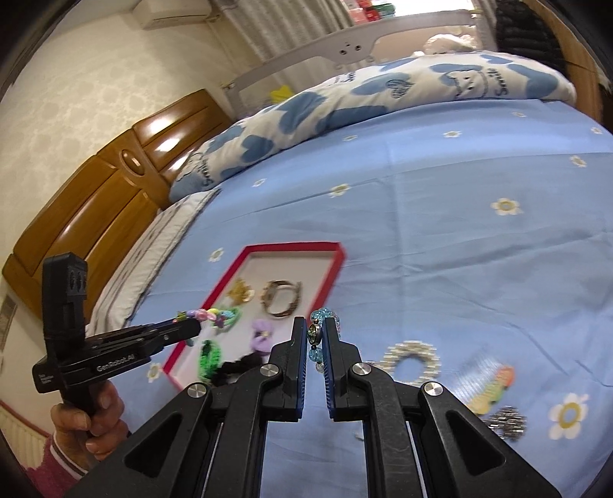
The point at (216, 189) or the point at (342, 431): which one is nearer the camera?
the point at (342, 431)
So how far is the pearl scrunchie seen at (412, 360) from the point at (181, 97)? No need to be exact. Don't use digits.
one hundred ninety centimetres
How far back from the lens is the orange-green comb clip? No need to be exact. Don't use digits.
fourteen centimetres
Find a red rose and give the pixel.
not visible
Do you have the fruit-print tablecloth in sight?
no
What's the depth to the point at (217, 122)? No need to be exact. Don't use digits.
one hundred thirty-nine centimetres
